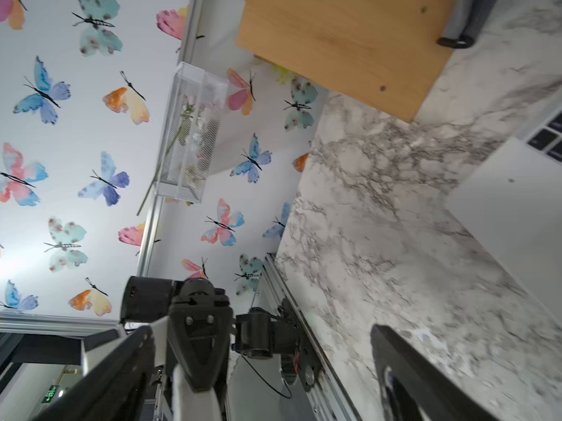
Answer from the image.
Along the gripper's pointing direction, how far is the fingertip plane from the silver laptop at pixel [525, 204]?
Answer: 15.5 centimetres ahead.
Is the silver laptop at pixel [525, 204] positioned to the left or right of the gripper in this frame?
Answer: I'd say right.
